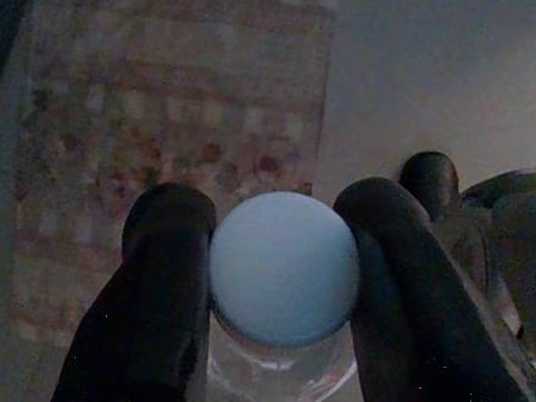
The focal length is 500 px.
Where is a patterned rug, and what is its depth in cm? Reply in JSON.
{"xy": [179, 23], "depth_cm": 64.4}
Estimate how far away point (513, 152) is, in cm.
60.2
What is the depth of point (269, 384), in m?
0.103
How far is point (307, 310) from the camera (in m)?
0.079
